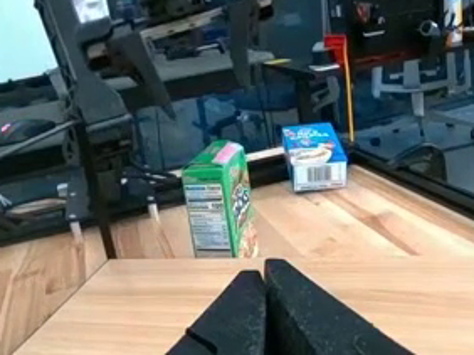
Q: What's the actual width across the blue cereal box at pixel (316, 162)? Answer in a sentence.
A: A grasp on the blue cereal box at pixel (316, 162) requires a jaw opening of about 74 millimetres.
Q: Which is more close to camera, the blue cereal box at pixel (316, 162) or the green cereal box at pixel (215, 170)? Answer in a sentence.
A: Of the blue cereal box at pixel (316, 162) and the green cereal box at pixel (215, 170), the shallower in depth is the green cereal box.
